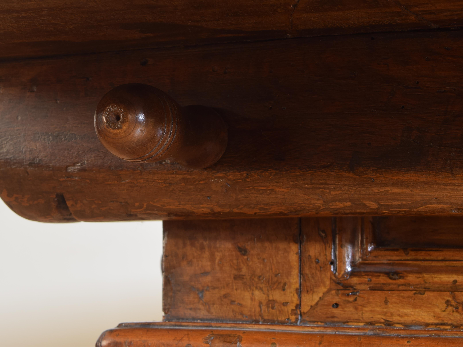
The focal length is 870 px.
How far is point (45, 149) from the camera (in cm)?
49.4
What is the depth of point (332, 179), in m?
0.441
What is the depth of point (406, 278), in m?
0.511
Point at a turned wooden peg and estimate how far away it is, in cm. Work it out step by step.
Location: (158, 127)
Opposite edges: (96, 113), (226, 143)
Span in the image = sqrt((226 - 96)^2 + (143 - 113)^2) = 133 px
Physical span ≈ 6.0 cm
Depth = focal length * physical span / span in the image = 870 * 6.0 / 133 = 39.2 cm
